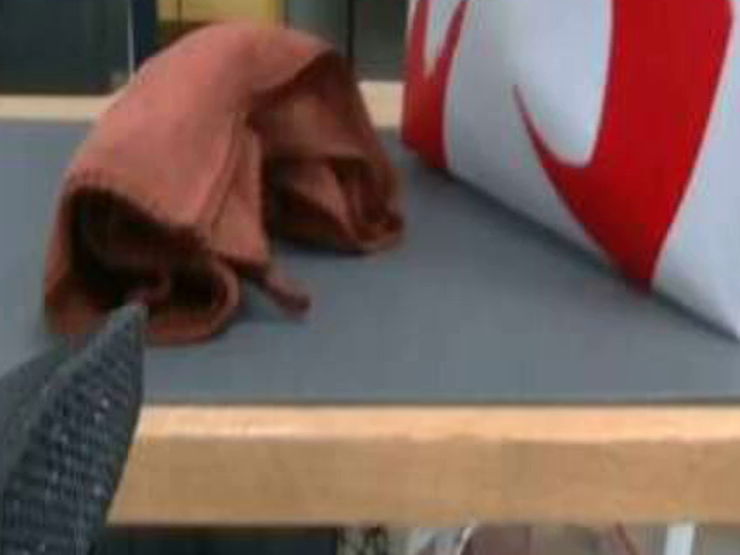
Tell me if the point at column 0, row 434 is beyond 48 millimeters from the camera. Yes
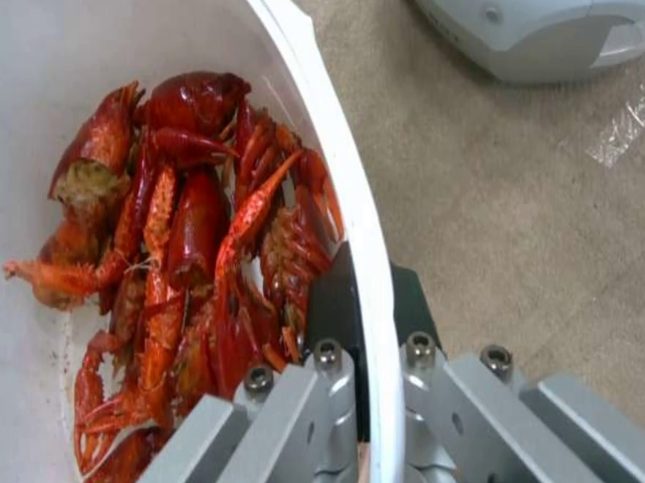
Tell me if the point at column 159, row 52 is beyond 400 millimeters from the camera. No
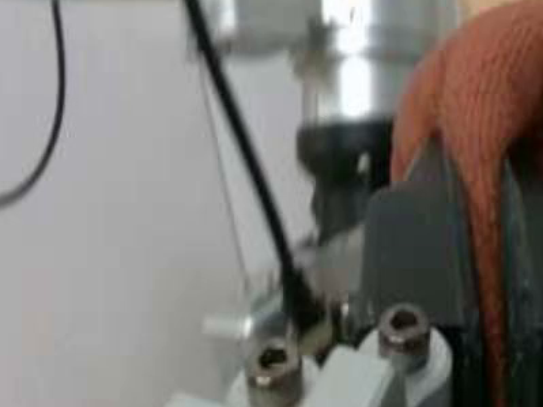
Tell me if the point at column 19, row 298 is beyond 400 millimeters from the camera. Yes
